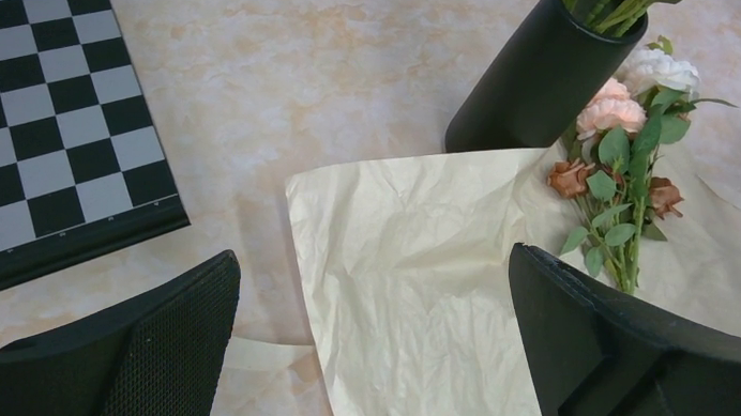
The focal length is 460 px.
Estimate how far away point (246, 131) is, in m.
0.467
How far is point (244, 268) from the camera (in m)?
0.410
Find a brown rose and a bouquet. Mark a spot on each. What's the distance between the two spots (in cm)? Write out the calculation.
Brown rose: at (667, 198), depth ≈ 49.4 cm
Bouquet: at (635, 117), depth ≈ 48.3 cm
Difference in the image plane ≈ 9.5 cm
Depth difference = 49.4 - 48.3 = 1.1 cm
Straight-line distance = √(difference in the image plane² + depth difference²) = √(9.5² + 1.1²) = 9.6 cm
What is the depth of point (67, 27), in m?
0.432
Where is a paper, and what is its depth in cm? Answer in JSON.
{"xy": [408, 225], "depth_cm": 38.8}
